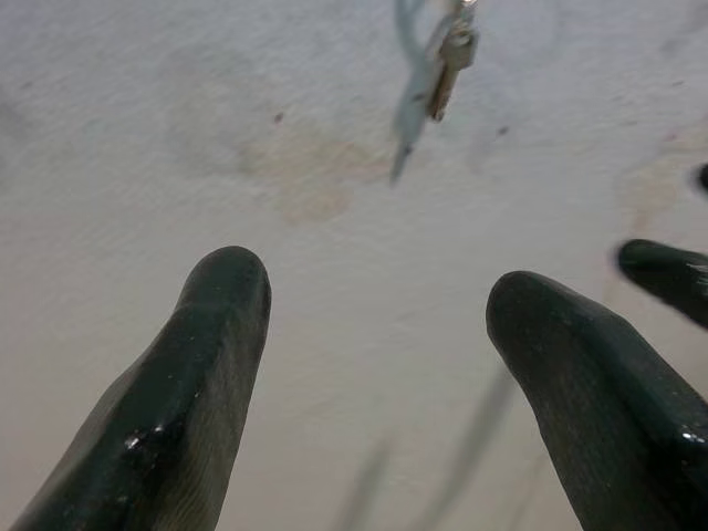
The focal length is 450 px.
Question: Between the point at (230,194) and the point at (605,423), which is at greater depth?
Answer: Checking the point at (230,194) against the point at (605,423), the farther from the camera turns out to be the point at (230,194).

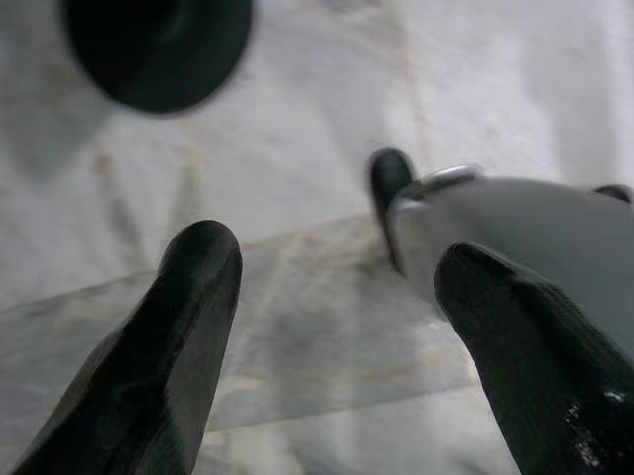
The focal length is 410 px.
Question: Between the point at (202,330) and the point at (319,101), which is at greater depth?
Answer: Checking the point at (202,330) against the point at (319,101), the farther from the camera turns out to be the point at (319,101).

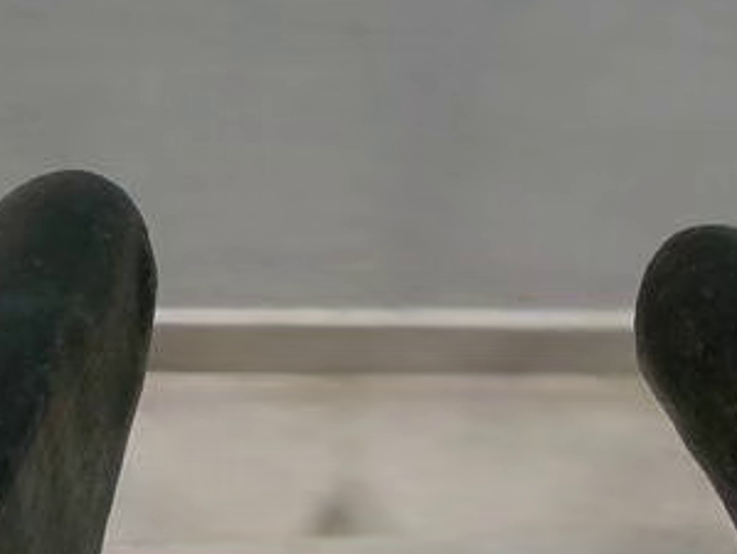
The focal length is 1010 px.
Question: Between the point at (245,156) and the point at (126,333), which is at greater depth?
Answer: Checking the point at (245,156) against the point at (126,333), the farther from the camera turns out to be the point at (245,156).

